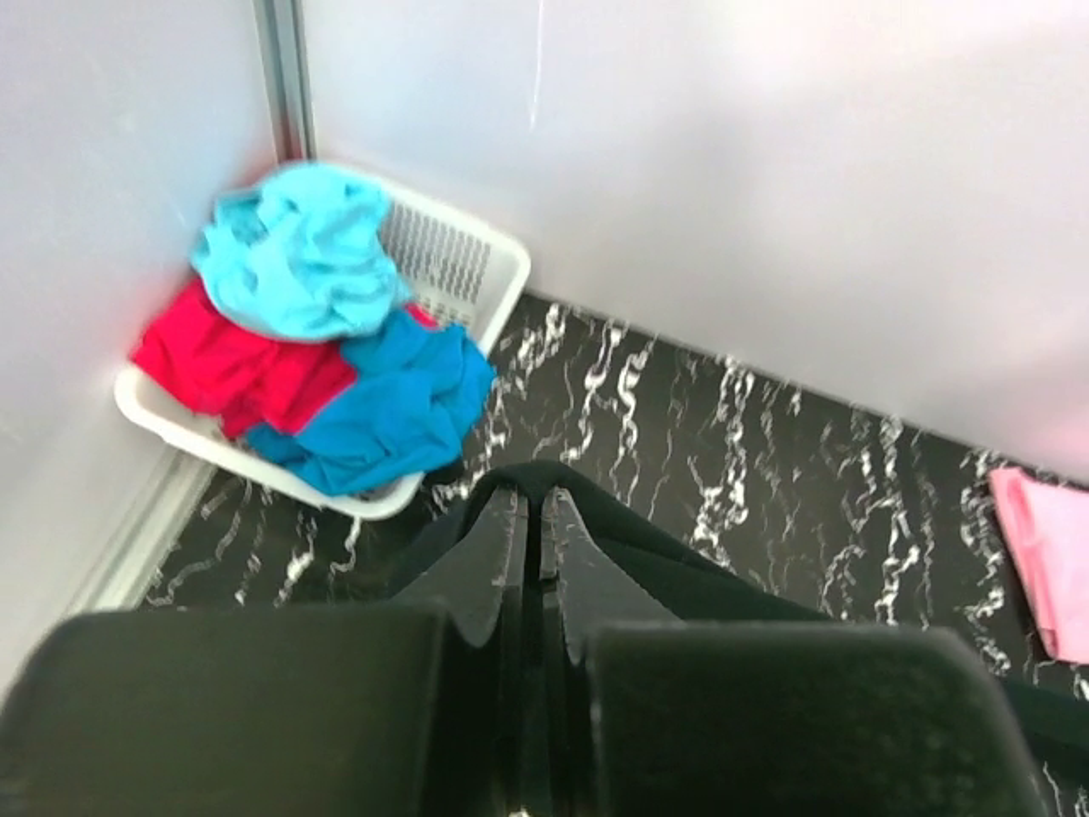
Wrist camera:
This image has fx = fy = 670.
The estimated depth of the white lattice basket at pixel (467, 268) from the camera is 74cm.
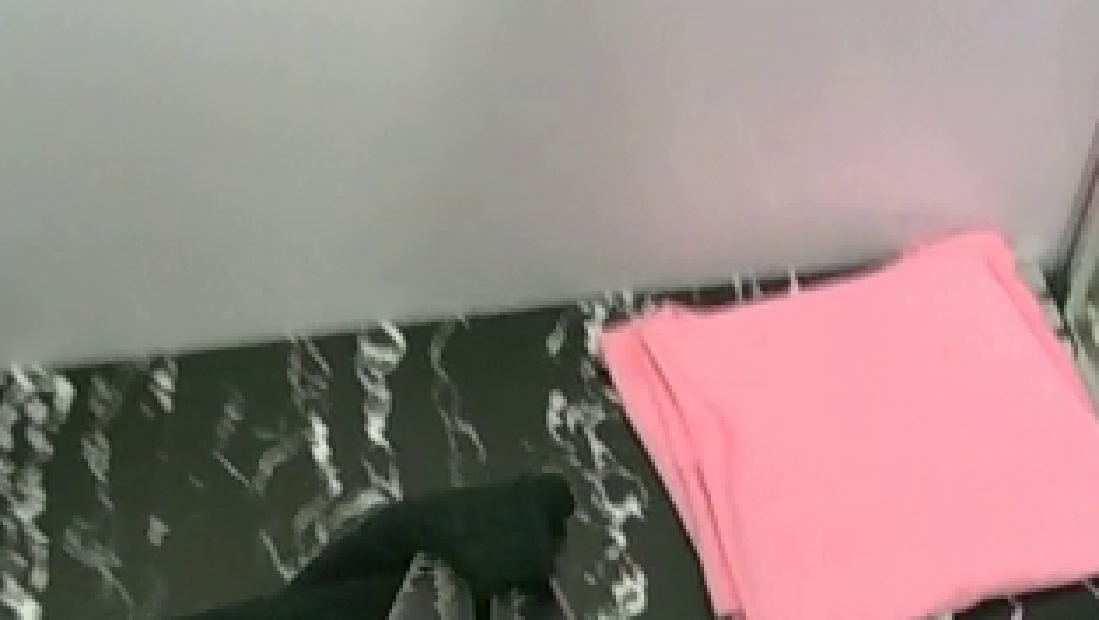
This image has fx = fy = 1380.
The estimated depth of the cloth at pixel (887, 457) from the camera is 72cm.
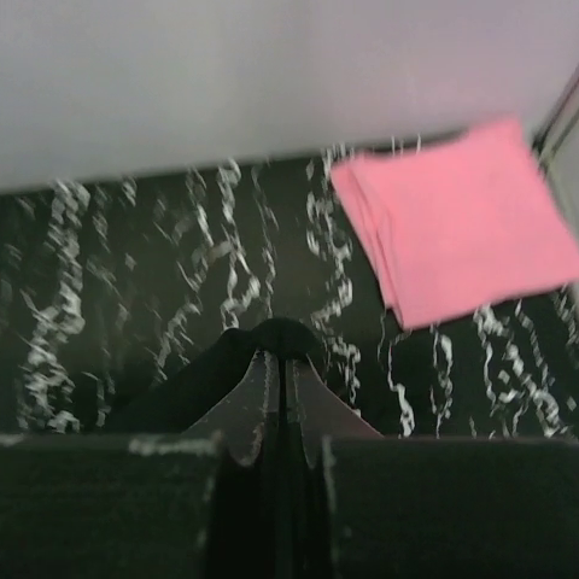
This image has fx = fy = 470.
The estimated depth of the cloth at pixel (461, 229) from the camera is 55cm.
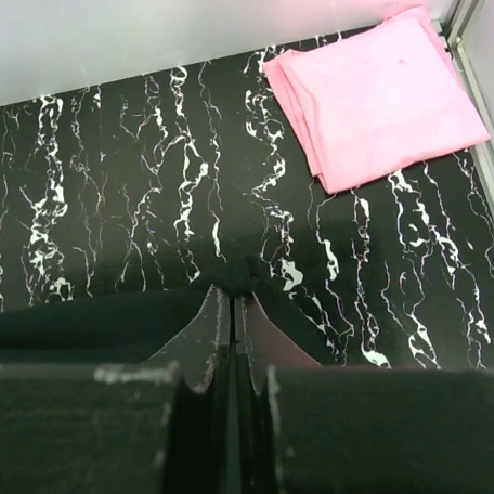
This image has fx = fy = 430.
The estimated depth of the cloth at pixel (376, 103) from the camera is 57cm.
